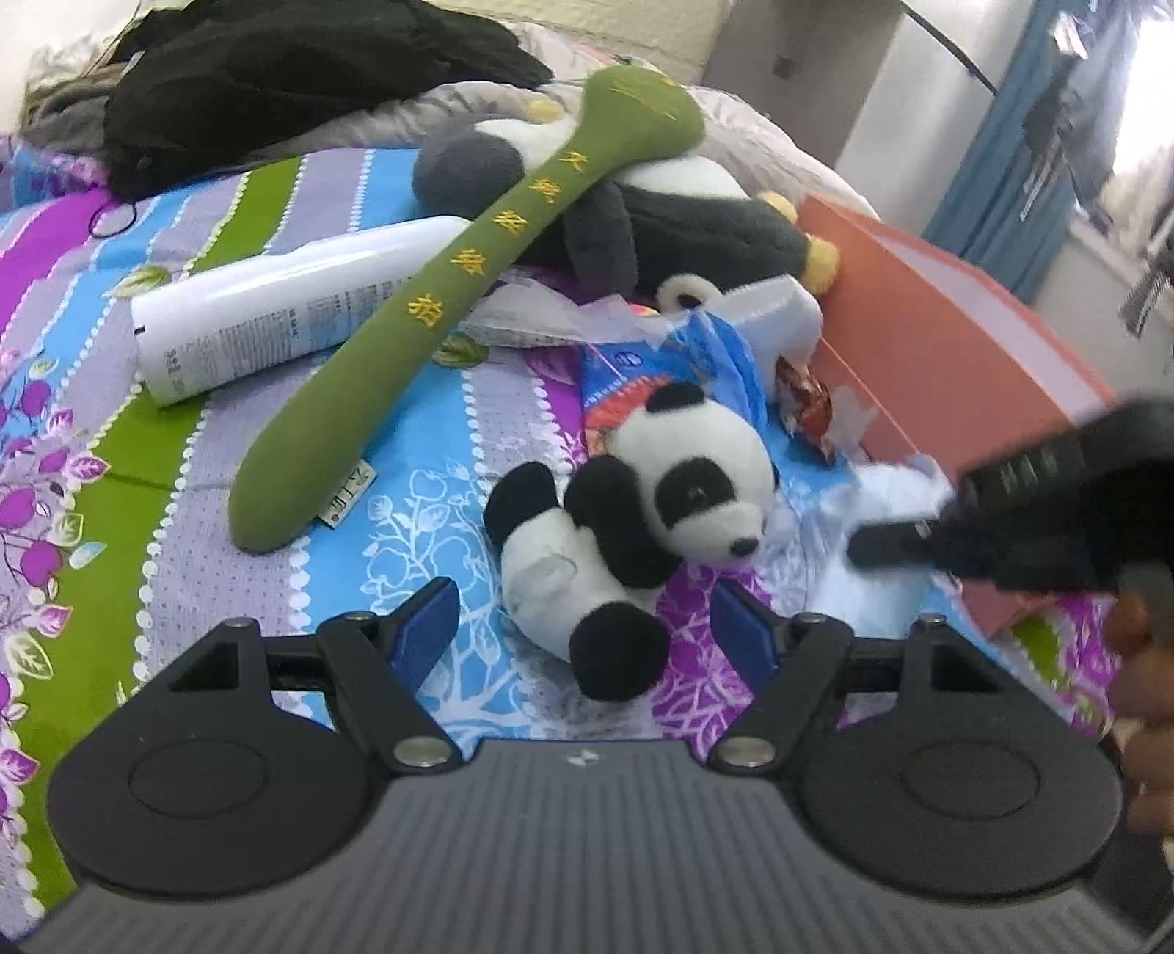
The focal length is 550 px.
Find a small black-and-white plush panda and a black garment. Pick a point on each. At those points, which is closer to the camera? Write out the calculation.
Small black-and-white plush panda: pixel (682, 485), depth ~ 15.6 cm
Black garment: pixel (230, 78), depth ~ 31.9 cm
Depths: 15.6 < 31.9
Closer: small black-and-white plush panda
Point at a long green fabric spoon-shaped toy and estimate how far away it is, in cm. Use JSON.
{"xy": [637, 117], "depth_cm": 33.5}
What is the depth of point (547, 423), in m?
0.27
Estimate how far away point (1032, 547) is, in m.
0.14
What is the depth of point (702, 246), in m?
0.34
